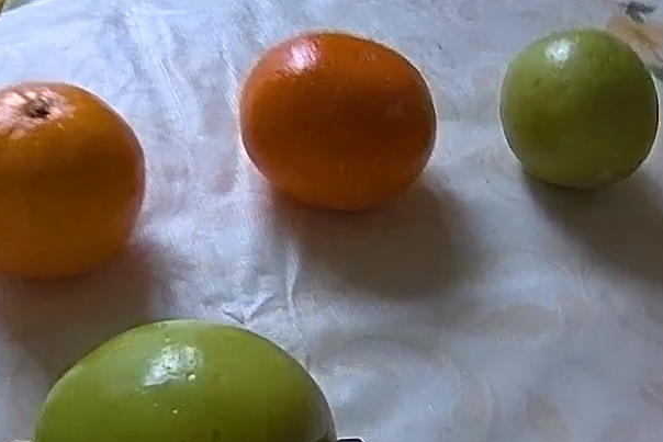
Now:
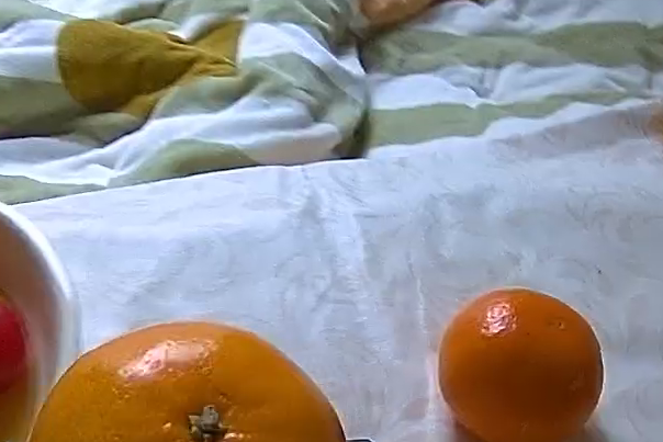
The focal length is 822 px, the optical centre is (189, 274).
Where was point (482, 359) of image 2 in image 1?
[282, 100]
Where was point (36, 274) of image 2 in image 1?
out of view
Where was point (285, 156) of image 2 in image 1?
hidden
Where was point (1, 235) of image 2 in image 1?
out of view
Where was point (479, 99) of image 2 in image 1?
out of view
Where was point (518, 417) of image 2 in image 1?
[332, 160]
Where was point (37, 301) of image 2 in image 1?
out of view
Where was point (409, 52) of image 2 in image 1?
out of view
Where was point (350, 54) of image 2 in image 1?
out of view
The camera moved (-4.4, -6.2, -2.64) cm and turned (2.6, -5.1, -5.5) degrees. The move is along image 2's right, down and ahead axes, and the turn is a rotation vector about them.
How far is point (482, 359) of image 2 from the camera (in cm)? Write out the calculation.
Match in image 1: (282, 100)
Lens distortion: too large to triangulate
Depth ≈ 24.9 cm
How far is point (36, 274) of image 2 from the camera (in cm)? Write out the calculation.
Match in image 1: out of view, so can't triangulate
Depth ≈ 29.6 cm
